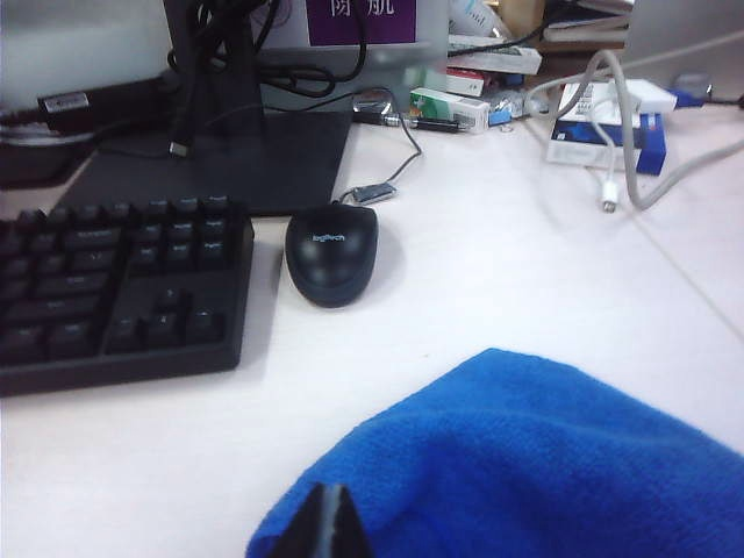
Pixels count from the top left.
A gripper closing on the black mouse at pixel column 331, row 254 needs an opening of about 5.9 cm.
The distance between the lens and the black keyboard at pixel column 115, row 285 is 30.6 cm.
